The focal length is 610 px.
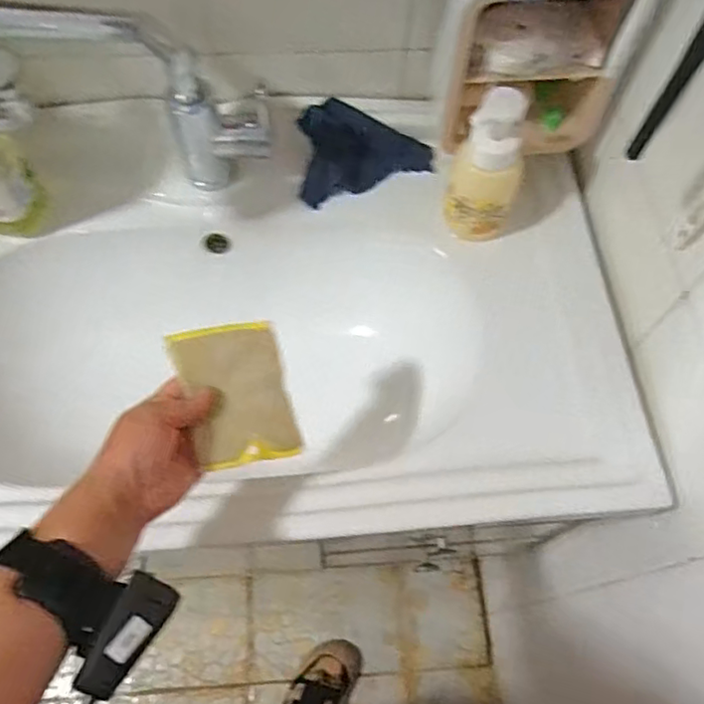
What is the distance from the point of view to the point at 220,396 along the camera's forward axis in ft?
1.527

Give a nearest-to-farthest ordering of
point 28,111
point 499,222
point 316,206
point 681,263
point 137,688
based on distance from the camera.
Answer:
1. point 28,111
2. point 681,263
3. point 499,222
4. point 316,206
5. point 137,688

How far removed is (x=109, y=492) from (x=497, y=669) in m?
0.980

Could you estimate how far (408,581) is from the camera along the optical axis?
1.199m

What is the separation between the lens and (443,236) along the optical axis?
0.697 m

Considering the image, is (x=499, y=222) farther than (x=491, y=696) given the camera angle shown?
No

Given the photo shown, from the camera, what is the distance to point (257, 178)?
67.9cm

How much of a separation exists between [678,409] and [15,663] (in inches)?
20.46

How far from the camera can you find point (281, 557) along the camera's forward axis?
47.99 inches

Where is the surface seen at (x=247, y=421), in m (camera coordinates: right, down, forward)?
(-0.080, 0.053, 0.470)

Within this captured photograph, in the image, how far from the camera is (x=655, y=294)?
55.8cm

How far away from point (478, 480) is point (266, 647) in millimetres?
808

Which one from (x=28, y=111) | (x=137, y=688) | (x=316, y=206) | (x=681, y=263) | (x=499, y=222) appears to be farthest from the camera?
(x=137, y=688)

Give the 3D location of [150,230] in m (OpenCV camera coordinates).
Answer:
(-0.221, -0.134, 0.675)

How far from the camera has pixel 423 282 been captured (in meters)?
0.699

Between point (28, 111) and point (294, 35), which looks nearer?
point (28, 111)

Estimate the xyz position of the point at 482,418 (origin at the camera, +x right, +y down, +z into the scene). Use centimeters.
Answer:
(12.5, 6.3, 58.7)

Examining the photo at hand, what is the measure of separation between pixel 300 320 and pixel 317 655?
748 mm

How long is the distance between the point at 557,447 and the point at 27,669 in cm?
43.3

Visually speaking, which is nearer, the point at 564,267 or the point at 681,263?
the point at 681,263

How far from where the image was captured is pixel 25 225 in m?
0.668

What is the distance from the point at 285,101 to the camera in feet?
2.135

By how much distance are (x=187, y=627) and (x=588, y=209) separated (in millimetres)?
1035
